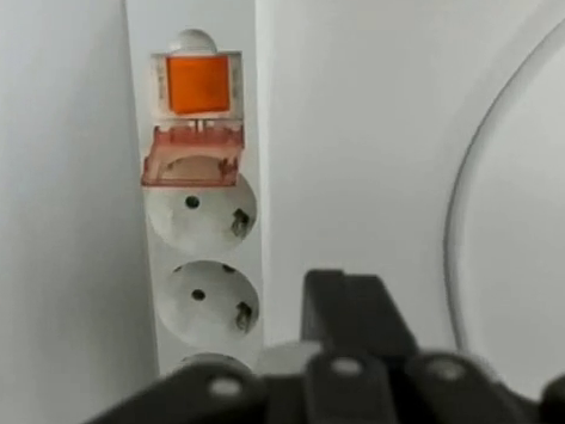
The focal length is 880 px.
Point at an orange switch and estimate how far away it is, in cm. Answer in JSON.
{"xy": [198, 73], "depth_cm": 29.9}
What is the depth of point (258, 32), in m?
0.29
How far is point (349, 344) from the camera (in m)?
0.14
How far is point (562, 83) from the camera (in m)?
0.32
